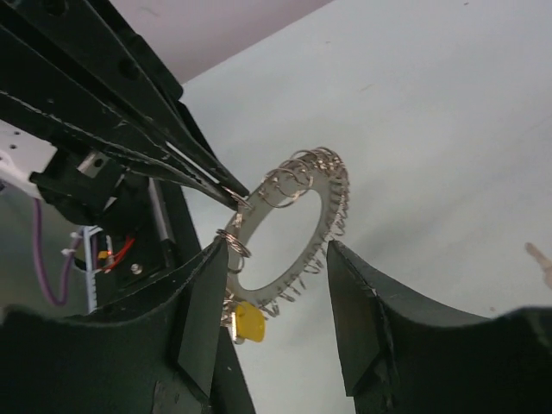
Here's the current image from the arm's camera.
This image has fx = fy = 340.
the spot at pixel (370, 97) depth (millimeters):
487
nearer of the spot at pixel (153, 310) and the spot at pixel (251, 141):
spot at pixel (153, 310)
depth to the spot at pixel (21, 299) (millimeters):
488
